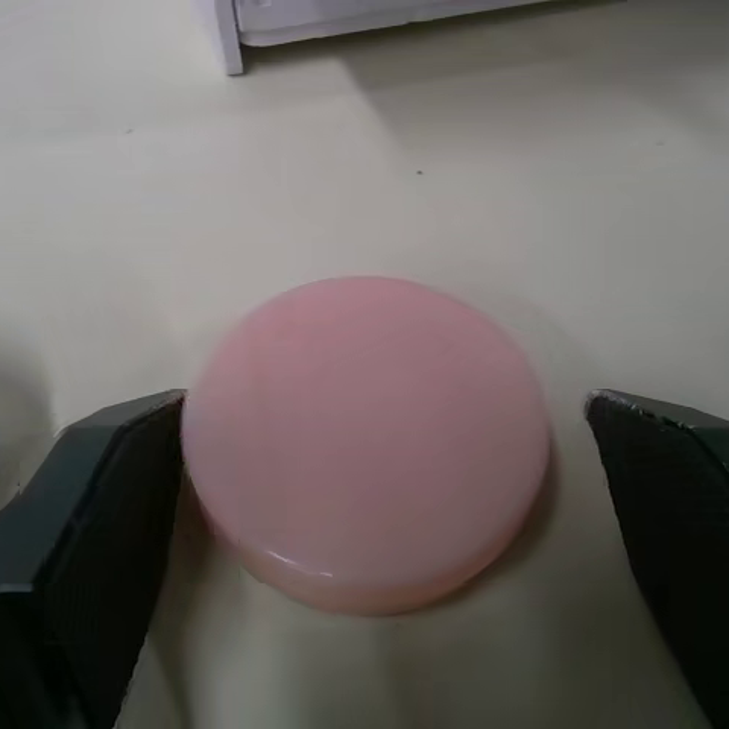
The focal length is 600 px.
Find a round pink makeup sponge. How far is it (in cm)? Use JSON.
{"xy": [368, 424], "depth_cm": 8.7}
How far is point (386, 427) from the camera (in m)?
0.087
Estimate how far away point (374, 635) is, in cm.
8.4
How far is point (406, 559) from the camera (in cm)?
7.8
